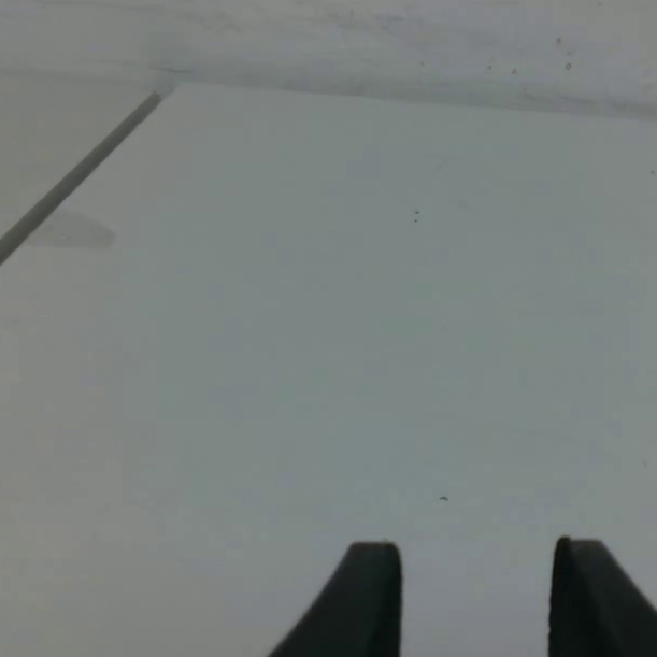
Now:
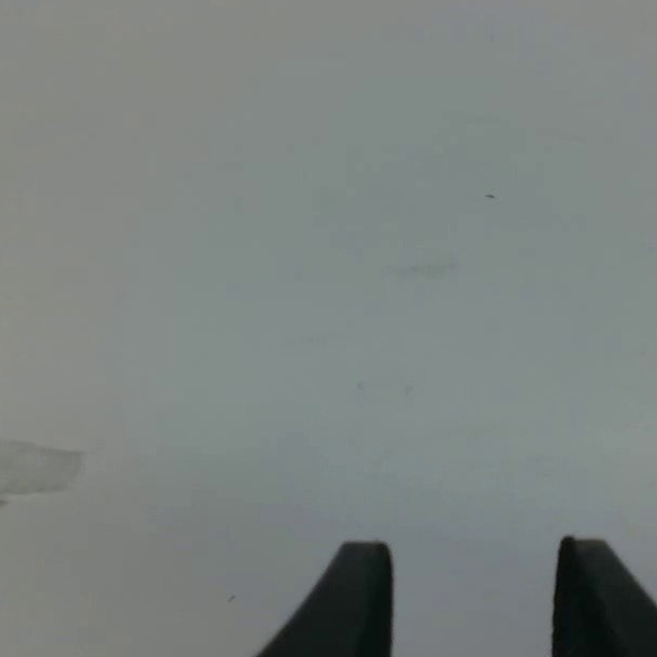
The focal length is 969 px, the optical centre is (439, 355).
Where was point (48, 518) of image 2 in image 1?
out of view
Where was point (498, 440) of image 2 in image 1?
out of view
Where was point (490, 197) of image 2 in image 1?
[444, 495]
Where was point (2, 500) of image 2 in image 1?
out of view
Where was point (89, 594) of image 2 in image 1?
out of view
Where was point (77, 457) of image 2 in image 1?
out of view
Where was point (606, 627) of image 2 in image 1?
on the gripper
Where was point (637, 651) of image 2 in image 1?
on the gripper
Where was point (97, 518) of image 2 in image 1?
out of view
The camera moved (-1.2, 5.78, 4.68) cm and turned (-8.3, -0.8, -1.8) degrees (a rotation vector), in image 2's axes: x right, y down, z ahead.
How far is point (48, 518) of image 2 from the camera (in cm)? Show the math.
Match in image 1: out of view, so can't triangulate
Depth by eye ≈ 24.6 cm
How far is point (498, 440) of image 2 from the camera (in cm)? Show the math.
Match in image 1: out of view, so can't triangulate
Depth by eye ≈ 27.3 cm
